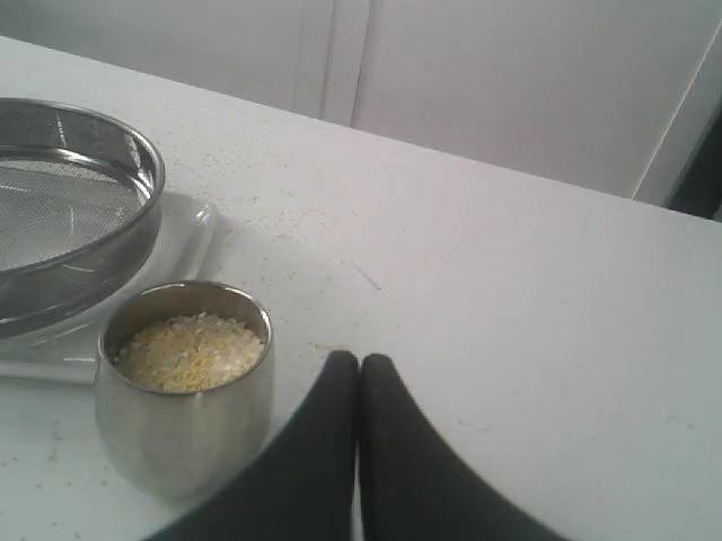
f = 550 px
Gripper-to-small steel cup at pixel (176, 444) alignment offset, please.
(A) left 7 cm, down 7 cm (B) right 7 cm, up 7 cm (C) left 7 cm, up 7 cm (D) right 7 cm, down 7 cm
(A)
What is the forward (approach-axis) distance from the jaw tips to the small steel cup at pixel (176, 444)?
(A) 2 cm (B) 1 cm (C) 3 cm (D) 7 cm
(D)
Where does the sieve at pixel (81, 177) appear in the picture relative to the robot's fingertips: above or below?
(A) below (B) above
(B)
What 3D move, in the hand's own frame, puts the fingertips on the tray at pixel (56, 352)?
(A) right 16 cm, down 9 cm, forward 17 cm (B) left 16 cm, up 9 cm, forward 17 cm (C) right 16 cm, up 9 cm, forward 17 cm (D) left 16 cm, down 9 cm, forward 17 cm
(D)
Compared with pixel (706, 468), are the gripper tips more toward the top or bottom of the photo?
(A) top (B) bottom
(A)
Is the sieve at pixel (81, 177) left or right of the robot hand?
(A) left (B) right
(A)
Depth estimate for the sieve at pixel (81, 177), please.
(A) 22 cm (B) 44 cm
(B)
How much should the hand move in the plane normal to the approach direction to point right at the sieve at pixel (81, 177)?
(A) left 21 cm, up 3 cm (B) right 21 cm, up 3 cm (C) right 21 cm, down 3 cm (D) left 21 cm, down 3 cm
(D)
